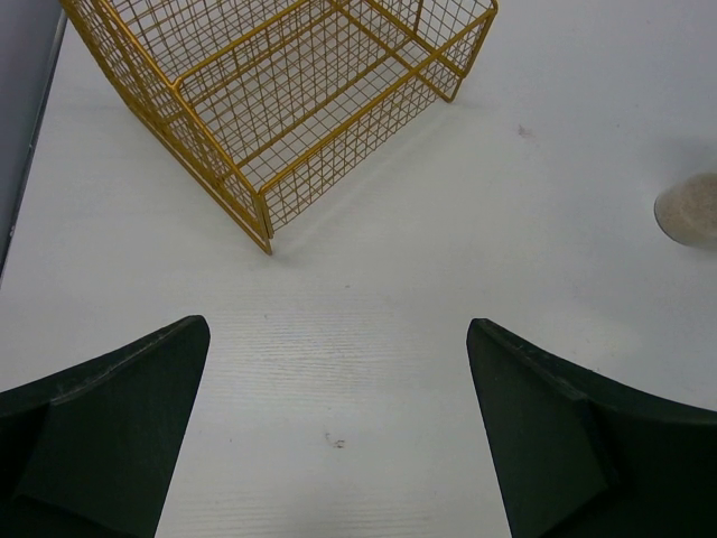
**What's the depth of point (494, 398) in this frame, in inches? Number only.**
5

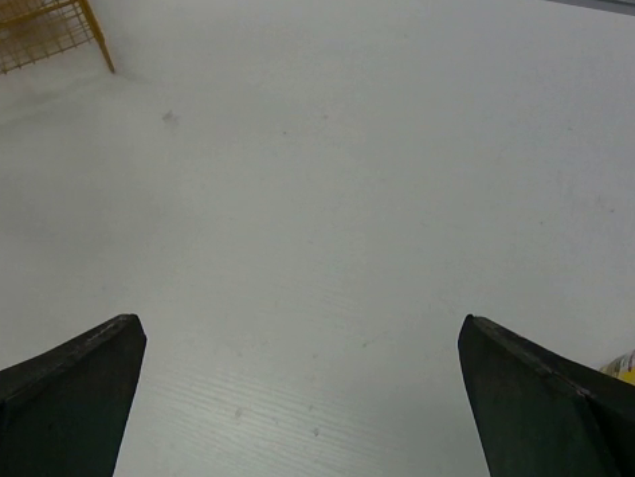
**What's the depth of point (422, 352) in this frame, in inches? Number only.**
14

